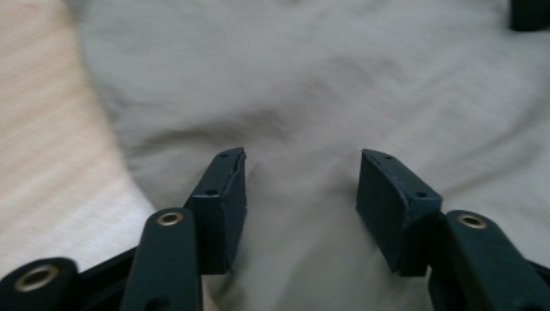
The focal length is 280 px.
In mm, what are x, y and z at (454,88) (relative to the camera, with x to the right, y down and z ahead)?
(84, -32, 131)

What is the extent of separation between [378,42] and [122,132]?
5.10 inches

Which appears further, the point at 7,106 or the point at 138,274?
the point at 7,106

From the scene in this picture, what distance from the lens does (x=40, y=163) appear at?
11.0 centimetres

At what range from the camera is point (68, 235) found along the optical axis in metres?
0.100

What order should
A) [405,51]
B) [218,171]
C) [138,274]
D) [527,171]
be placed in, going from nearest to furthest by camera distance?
[138,274] < [218,171] < [527,171] < [405,51]

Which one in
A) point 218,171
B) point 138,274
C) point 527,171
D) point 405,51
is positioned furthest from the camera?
point 405,51

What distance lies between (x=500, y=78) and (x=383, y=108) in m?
0.072

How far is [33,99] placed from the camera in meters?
0.123

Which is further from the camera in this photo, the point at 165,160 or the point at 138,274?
the point at 165,160

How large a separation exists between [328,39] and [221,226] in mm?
111

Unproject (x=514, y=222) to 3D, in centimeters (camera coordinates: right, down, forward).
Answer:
(8.3, 2.3, 9.7)

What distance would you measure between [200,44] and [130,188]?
7.3cm

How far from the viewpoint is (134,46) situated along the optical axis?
13.9 cm

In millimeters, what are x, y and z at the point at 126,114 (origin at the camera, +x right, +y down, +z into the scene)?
(-64, -18, 121)

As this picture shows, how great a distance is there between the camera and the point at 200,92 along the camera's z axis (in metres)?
0.113

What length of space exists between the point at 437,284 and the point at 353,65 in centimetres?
9.7

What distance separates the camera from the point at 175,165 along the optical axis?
98 millimetres

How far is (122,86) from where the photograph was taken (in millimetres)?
127

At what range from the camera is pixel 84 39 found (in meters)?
0.137

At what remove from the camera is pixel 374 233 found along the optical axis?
0.279 ft

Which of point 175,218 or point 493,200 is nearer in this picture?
point 175,218

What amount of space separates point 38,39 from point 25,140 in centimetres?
5.7
